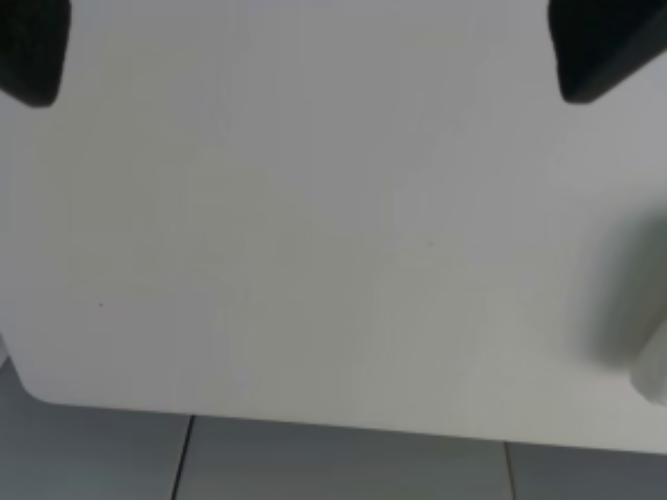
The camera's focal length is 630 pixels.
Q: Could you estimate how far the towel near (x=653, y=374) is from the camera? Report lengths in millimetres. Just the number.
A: 507
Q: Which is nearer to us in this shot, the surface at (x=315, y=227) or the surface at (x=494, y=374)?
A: surface at (x=315, y=227)
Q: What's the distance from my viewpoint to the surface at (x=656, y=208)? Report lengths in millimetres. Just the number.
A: 441
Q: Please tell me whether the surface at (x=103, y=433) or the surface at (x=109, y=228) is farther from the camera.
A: surface at (x=103, y=433)
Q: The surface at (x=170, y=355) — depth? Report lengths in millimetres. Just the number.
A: 588
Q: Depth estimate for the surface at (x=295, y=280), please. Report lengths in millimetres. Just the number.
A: 514
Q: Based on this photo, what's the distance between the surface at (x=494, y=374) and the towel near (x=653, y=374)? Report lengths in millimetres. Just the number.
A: 126
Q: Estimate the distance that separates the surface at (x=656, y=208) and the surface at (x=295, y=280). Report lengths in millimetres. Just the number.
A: 268
